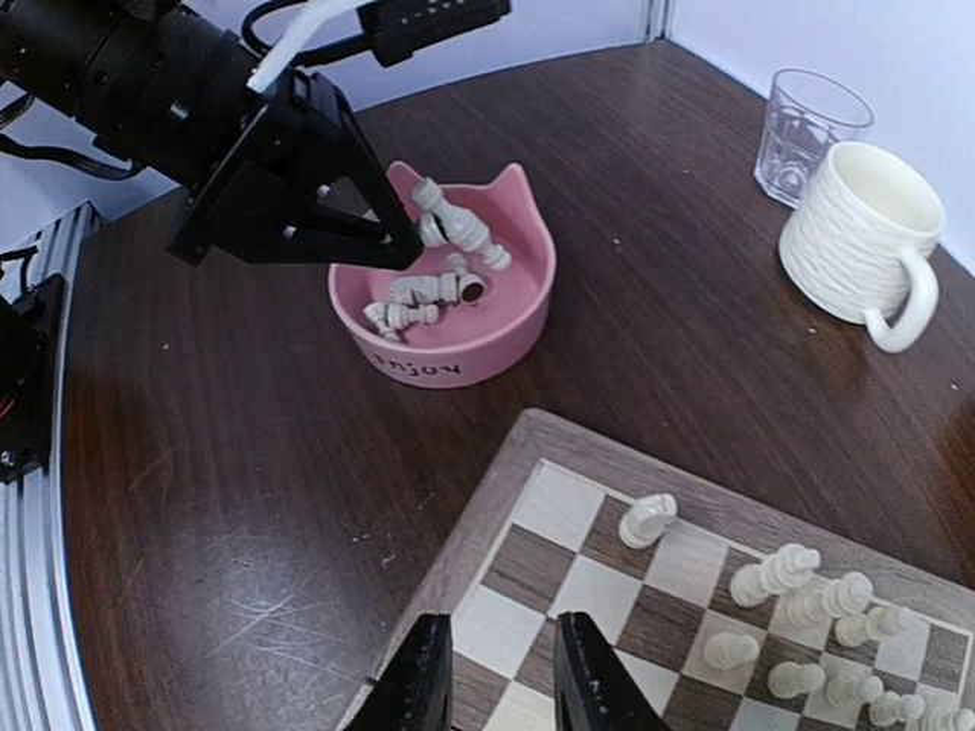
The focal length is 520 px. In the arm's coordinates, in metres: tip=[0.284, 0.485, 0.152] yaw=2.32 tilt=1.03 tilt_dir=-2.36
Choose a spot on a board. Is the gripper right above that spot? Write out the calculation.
Board: pixel (537, 552)
Spot straight below the gripper: (516, 660)
Offset right in the image ≈ 0.009 m
Offset up in the image ≈ 0.046 m
Image right, in the arm's axes = (cos(yaw), sin(yaw)) = (cos(2.32), sin(2.32)) = (-0.681, 0.732)
Image up, in the arm's axes = (-sin(yaw), cos(yaw)) = (-0.732, -0.681)
Move = offset right * image right + offset up * image up = 0.009 * (-0.681, 0.732) + 0.046 * (-0.732, -0.681) = (-0.040, -0.025) m
Target = tip + move = (0.284, 0.485) + (-0.040, -0.025) = (0.244, 0.460) m
Distance to move = sqrt((-0.040)^2 + (-0.025)^2) = 0.047 m
Lined up (within 0.02 m)? 0.047 >= 0.02, so no
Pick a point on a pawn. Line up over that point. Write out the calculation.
Pawn: pixel (789, 678)
Spot straight below the gripper: (516, 660)
Offset right in the image ≈ 0.110 m
Offset up in the image ≈ -0.021 m
Image right, in the arm's axes = (cos(yaw), sin(yaw)) = (cos(2.32), sin(2.32)) = (-0.681, 0.732)
Image up, in the arm's axes = (-sin(yaw), cos(yaw)) = (-0.732, -0.681)
Move = offset right * image right + offset up * image up = 0.110 * (-0.681, 0.732) + (-0.021) * (-0.732, -0.681) = (-0.060, 0.095) m
Target = tip + move = (0.284, 0.485) + (-0.060, 0.095) = (0.224, 0.580) m
Distance to move = sqrt((-0.060)^2 + 0.095^2) = 0.112 m
Lined up to begin with (within 0.02 m)? 0.112 >= 0.02, so no
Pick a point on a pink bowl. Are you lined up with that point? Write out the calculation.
Pink bowl: pixel (476, 341)
Spot straight below the gripper: (516, 660)
Offset right in the image ≈ -0.016 m
Offset up in the image ≈ 0.143 m
Image right, in the arm's axes = (cos(yaw), sin(yaw)) = (cos(2.32), sin(2.32)) = (-0.681, 0.732)
Image up, in the arm's axes = (-sin(yaw), cos(yaw)) = (-0.732, -0.681)
Move = offset right * image right + offset up * image up = -0.016 * (-0.681, 0.732) + 0.143 * (-0.732, -0.681) = (-0.094, -0.109) m
Target = tip + move = (0.284, 0.485) + (-0.094, -0.109) = (0.190, 0.376) m
Distance to move = sqrt((-0.094)^2 + (-0.109)^2) = 0.144 m
Lined up (within 0.02 m)? 0.144 >= 0.02, so no
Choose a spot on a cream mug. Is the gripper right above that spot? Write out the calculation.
Cream mug: pixel (858, 242)
Spot straight below the gripper: (516, 660)
Offset right in the image ≈ 0.209 m
Offset up in the image ≈ 0.191 m
Image right, in the arm's axes = (cos(yaw), sin(yaw)) = (cos(2.32), sin(2.32)) = (-0.681, 0.732)
Image up, in the arm's axes = (-sin(yaw), cos(yaw)) = (-0.732, -0.681)
Move = offset right * image right + offset up * image up = 0.209 * (-0.681, 0.732) + 0.191 * (-0.732, -0.681) = (-0.282, 0.023) m
Target = tip + move = (0.284, 0.485) + (-0.282, 0.023) = (0.002, 0.508) m
Distance to move = sqrt((-0.282)^2 + 0.023^2) = 0.283 m
Lined up (within 0.02 m)? 0.283 >= 0.02, so no
